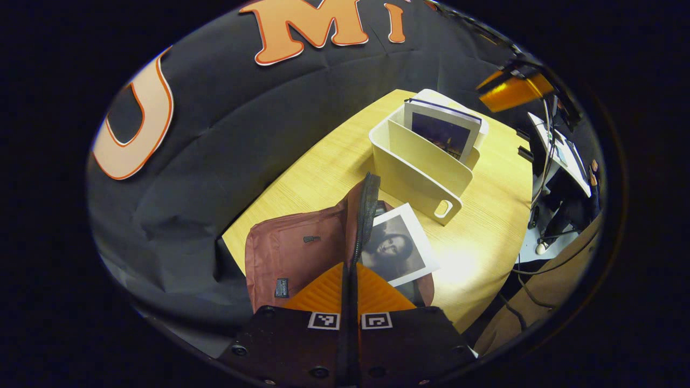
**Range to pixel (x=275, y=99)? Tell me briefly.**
Close to 0.320m.

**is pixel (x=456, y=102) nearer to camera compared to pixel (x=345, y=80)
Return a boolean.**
True

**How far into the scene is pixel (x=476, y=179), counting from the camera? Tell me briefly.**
Depth: 0.425m.

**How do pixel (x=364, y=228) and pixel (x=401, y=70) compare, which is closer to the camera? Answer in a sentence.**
Pixel (x=364, y=228) is nearer.

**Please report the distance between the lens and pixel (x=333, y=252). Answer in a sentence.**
Its depth is about 0.297m.

